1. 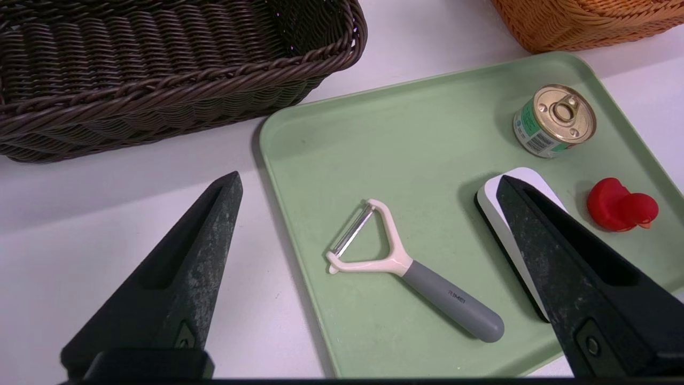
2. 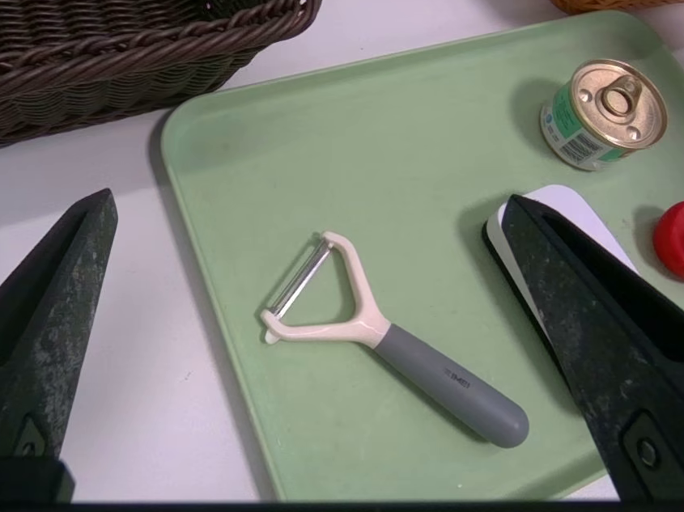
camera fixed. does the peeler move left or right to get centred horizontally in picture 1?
left
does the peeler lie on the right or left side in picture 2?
right
